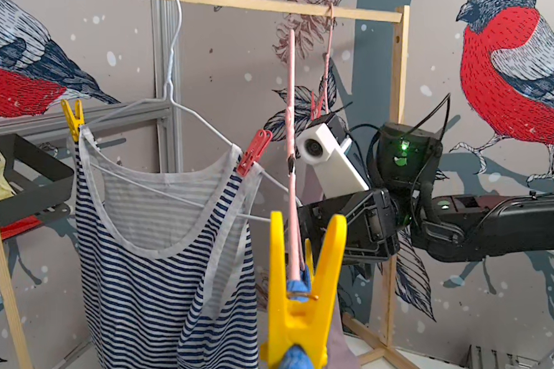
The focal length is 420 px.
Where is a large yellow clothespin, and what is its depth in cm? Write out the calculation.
Pixel: (300, 320)
Edges: (268, 299), (334, 304)
Size in the image = sqrt((334 - 268)**2 + (304 - 299)**2) = 66 px
Physical size ~ 1.8 cm
Distance = focal length * physical size / size in the image = 420 * 1.8 / 66 = 11.5 cm
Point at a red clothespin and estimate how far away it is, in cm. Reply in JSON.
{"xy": [250, 159], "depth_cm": 47.1}
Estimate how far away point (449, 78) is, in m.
0.76
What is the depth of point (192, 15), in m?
0.89
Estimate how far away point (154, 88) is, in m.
0.94
